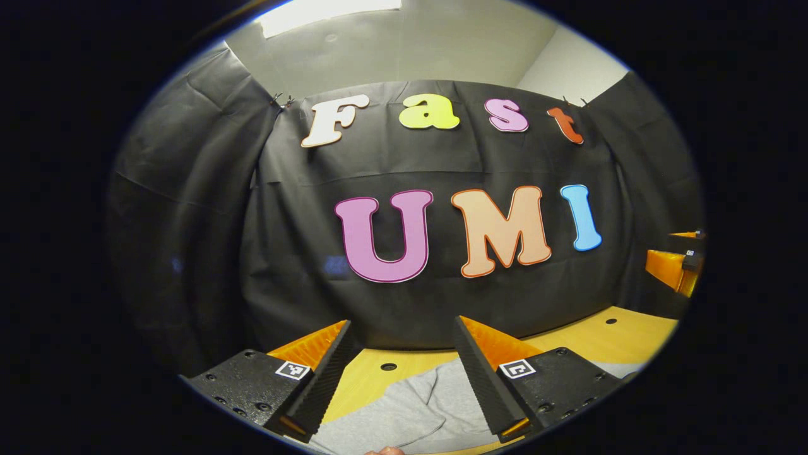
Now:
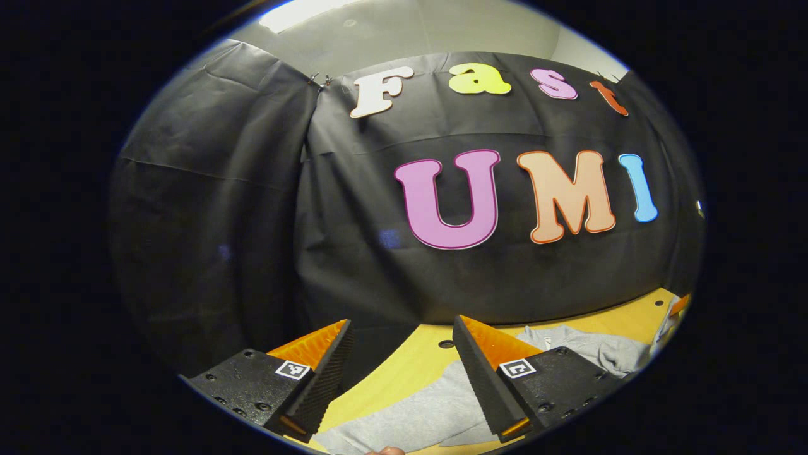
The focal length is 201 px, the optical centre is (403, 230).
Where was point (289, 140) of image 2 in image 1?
[241, 165]
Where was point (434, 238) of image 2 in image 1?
[370, 272]
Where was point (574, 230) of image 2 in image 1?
[506, 263]
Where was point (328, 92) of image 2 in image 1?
[286, 115]
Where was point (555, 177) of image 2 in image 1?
[488, 215]
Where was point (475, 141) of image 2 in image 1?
[413, 179]
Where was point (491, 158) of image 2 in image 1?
[424, 199]
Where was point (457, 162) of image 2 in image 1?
[393, 201]
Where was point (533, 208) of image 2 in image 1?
[464, 244]
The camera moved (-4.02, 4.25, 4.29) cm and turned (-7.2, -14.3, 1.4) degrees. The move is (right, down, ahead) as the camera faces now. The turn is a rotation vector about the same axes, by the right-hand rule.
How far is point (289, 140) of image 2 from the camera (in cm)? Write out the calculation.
In image 1: (241, 165)
Lens distortion: too large to triangulate
Estimated depth ≈ 58.4 cm
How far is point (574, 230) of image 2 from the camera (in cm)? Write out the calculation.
In image 1: (506, 263)
Lens distortion: too large to triangulate
Estimated depth ≈ 44.3 cm
